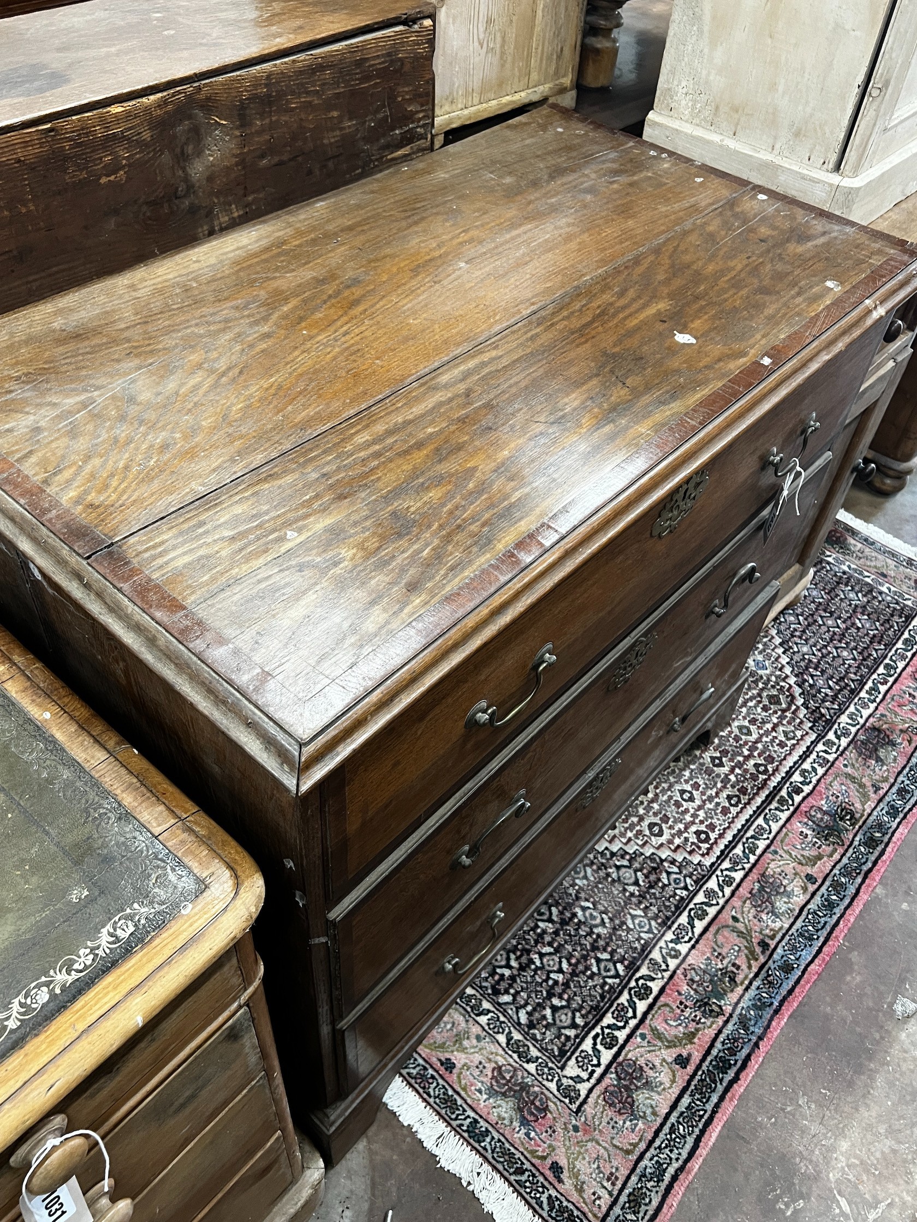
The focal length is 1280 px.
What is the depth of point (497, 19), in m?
1.565
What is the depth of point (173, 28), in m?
1.279
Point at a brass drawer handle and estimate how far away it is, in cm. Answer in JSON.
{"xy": [489, 709], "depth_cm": 105.6}
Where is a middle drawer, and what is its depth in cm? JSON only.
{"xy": [549, 758], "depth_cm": 126.1}
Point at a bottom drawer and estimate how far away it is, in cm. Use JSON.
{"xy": [549, 849], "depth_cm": 144.1}
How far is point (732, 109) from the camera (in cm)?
167.4
